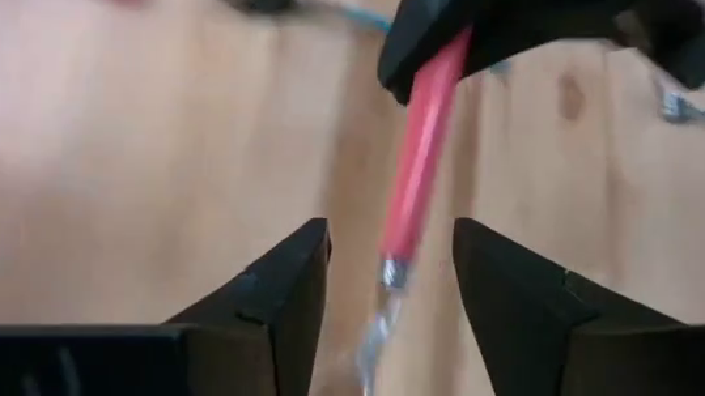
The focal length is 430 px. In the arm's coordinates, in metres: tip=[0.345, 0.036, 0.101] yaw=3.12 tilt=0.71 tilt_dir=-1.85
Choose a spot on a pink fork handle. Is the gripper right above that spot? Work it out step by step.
Pink fork handle: at (440, 75)
Spot straight below the gripper: (376, 249)
Offset right in the picture ≈ 0.020 m
Offset up in the picture ≈ 0.057 m
Picture right, in the arm's axes = (cos(yaw), sin(yaw)) = (cos(3.12), sin(3.12)) = (-1.000, 0.022)
Picture up, in the arm's axes = (-sin(yaw), cos(yaw)) = (-0.022, -1.000)
Move = offset right × picture right + offset up × picture up = 0.020 × (-1.000, 0.022) + 0.057 × (-0.022, -1.000) = (-0.021, -0.057) m
Goal = tip + move = (0.345, 0.036) + (-0.021, -0.057) = (0.324, -0.021) m
Distance to move = √((-0.021)² + (-0.057)²) = 0.061 m
Lined up (within 0.02 m)? 0.061 ≥ 0.02, so no
